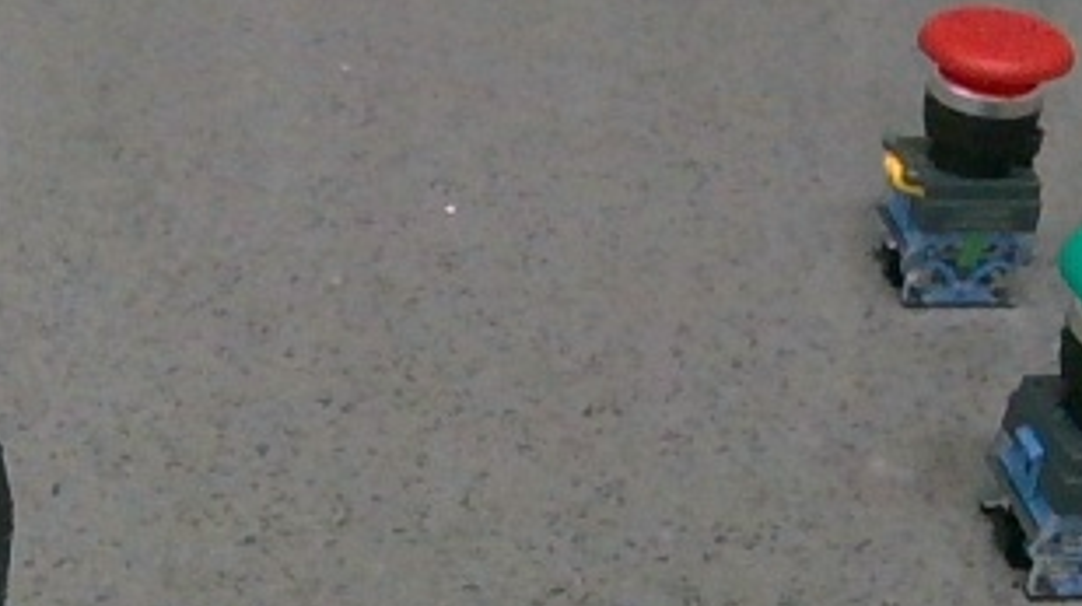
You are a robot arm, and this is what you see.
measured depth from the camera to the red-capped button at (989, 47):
0.359 m
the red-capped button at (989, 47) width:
0.038 m
